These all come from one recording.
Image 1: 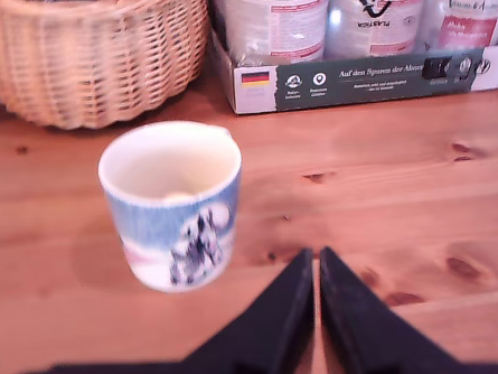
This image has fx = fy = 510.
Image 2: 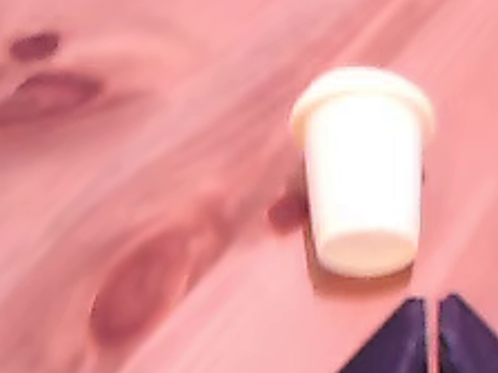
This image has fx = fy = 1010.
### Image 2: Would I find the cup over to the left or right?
right

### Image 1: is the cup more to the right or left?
left

